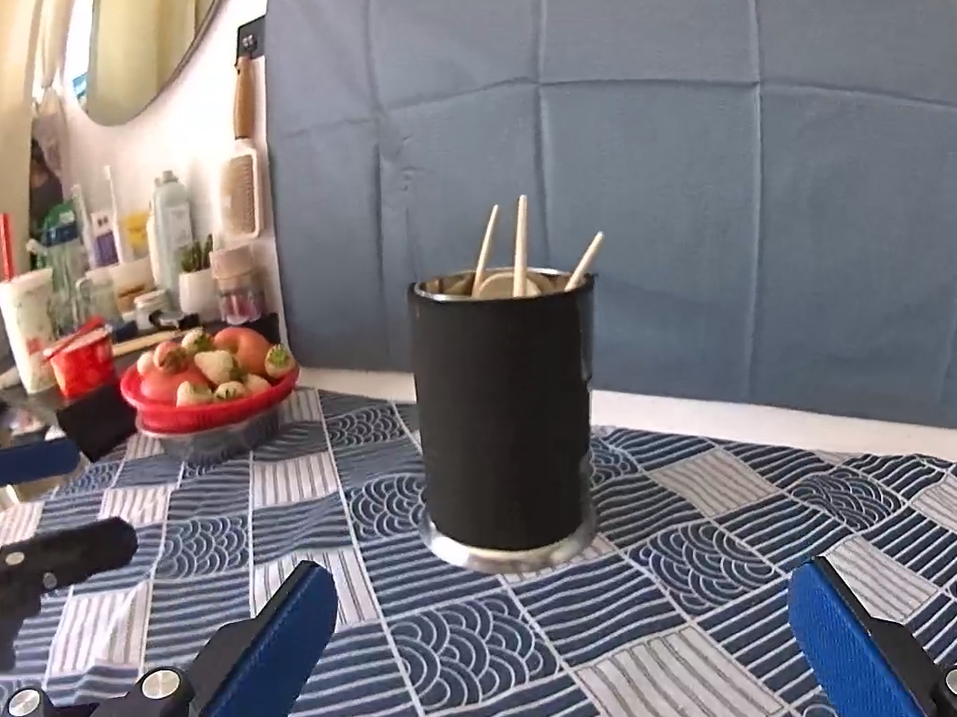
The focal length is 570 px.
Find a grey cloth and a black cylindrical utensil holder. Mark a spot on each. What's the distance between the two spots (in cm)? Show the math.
Grey cloth: at (878, 119), depth ≈ 38.8 cm
Black cylindrical utensil holder: at (503, 371), depth ≈ 28.7 cm
Offset in the image plane ≈ 39.1 cm
Depth offset = 38.8 - 28.7 = 10.1 cm
Total distance = √(offset in the image plane² + depth offset²) = √(39.1² + 10.1²) = 40.4 cm
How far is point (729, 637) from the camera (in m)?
0.268
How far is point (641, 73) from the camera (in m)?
0.445
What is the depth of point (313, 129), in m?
0.573
